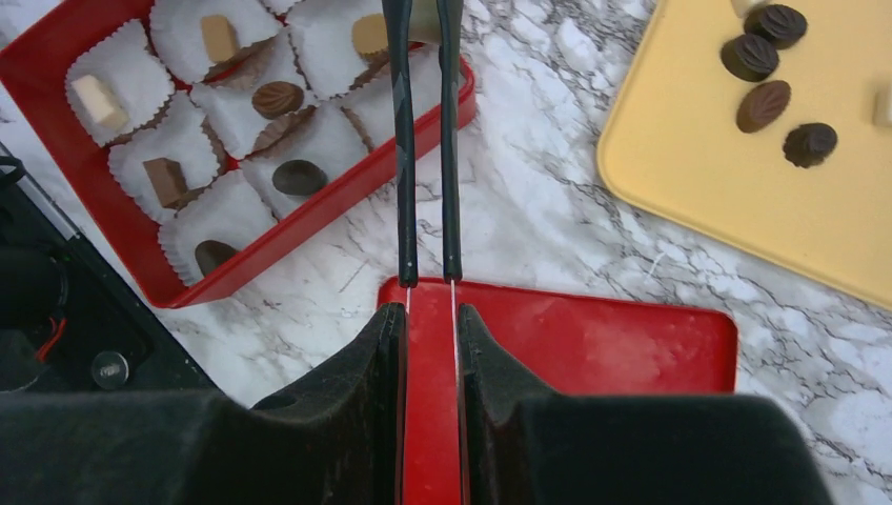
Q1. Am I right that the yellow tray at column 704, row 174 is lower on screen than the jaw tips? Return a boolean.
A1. false

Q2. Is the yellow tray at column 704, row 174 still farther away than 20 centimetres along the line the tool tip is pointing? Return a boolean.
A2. false

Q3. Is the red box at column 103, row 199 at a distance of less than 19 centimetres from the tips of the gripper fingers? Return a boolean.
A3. false

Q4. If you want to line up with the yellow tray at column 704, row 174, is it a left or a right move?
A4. right

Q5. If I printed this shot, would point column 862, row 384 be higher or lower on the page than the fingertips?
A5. lower

